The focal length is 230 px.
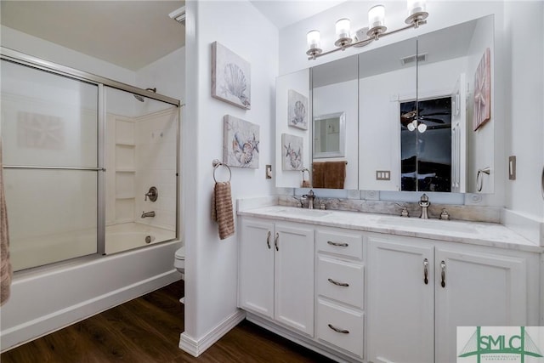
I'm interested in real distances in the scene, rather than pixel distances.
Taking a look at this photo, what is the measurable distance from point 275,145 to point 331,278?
126cm

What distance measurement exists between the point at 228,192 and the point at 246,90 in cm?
85

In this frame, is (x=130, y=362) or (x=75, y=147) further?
(x=75, y=147)

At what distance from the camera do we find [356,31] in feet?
6.06

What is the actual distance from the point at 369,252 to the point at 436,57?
1.35 meters

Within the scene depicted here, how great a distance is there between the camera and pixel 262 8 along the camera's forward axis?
2006 millimetres

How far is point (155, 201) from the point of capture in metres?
3.01

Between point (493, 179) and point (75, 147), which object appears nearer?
point (493, 179)

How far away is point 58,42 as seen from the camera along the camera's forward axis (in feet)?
8.43

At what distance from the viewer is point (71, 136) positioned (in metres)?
2.57

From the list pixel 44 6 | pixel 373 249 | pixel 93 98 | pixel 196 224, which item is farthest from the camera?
pixel 93 98

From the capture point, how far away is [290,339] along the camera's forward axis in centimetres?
164

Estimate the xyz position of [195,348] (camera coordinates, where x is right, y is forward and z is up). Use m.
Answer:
(-0.49, 1.49, -1.07)

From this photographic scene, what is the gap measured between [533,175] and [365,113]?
3.34 feet

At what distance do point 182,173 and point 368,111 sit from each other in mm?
2084

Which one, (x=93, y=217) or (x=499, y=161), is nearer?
(x=499, y=161)

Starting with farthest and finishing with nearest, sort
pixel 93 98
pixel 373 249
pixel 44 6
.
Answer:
pixel 93 98 > pixel 44 6 > pixel 373 249

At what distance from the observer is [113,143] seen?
9.96ft

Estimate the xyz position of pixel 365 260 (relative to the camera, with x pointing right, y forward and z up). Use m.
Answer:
(0.52, 1.29, -0.44)

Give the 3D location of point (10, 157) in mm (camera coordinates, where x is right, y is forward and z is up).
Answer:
(-2575, 2279, 234)

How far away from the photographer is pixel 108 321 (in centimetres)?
182

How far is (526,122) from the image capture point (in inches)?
43.8

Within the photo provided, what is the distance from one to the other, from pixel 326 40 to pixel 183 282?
2792 mm
